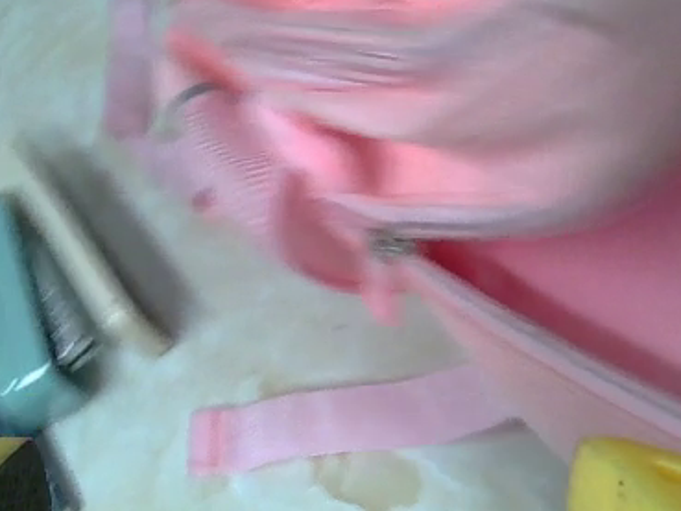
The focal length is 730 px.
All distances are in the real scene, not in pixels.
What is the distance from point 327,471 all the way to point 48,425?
12.1cm

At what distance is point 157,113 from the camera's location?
1.283ft

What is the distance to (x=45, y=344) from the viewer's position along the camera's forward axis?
0.29 metres

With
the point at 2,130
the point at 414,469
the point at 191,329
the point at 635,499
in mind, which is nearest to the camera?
the point at 635,499

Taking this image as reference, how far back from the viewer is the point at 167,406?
29.7 cm

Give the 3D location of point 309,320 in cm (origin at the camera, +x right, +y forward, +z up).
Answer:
(-1.3, 30.5, -2.7)

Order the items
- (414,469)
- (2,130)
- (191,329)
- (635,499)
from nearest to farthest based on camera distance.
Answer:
(635,499)
(414,469)
(191,329)
(2,130)

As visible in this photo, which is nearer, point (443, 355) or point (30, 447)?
point (30, 447)

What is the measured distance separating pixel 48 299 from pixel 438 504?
0.581 ft

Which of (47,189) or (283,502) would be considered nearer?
(283,502)

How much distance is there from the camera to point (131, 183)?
0.37 meters

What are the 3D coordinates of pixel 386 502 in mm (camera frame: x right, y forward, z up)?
(16, 261, -86)

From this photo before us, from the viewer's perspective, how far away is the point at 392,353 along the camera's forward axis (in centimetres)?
29.0

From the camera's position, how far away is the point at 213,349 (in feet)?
1.01

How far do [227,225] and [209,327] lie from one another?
0.05m

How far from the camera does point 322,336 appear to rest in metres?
0.30

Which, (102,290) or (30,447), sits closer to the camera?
(30,447)

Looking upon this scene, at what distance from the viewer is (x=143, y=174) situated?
1.211 ft

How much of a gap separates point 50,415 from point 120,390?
2.9 cm

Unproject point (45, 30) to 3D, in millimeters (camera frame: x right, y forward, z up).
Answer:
(-194, 458, 148)

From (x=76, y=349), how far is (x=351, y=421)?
11.6 cm

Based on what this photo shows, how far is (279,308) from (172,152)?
117mm

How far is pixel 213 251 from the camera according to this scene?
0.33 m
